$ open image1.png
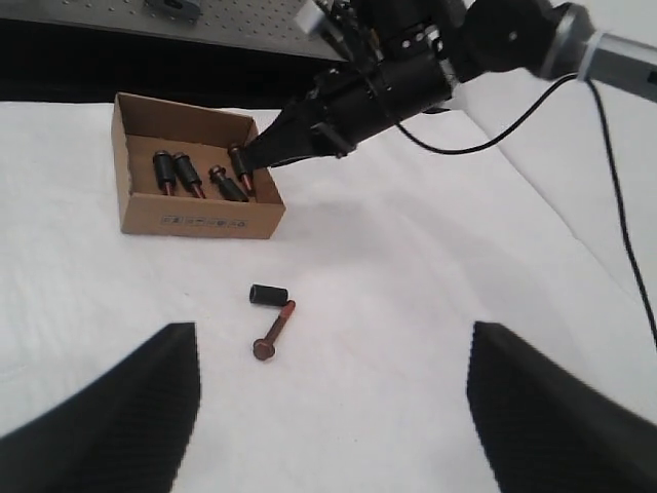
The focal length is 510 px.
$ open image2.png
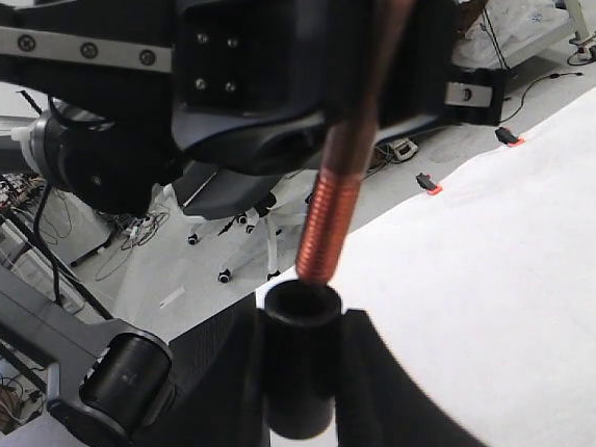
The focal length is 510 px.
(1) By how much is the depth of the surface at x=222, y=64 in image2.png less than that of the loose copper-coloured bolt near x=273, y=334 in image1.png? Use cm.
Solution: 33.1
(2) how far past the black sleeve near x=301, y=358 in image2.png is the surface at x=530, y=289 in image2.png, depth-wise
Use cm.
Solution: 40.6
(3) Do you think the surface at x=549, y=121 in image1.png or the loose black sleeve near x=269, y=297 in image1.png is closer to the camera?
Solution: loose black sleeve near x=269, y=297 in image1.png
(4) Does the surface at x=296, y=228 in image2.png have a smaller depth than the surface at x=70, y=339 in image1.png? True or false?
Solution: False.
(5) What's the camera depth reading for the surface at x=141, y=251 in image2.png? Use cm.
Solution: 375.9
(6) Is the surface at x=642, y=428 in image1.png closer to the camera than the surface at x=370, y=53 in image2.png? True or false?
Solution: True.
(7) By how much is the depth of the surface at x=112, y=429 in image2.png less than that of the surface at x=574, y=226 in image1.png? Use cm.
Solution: 36.2
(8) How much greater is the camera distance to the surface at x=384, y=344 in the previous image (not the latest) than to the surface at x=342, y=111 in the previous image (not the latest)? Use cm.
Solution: 8.5
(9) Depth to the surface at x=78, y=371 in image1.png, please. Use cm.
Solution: 36.7
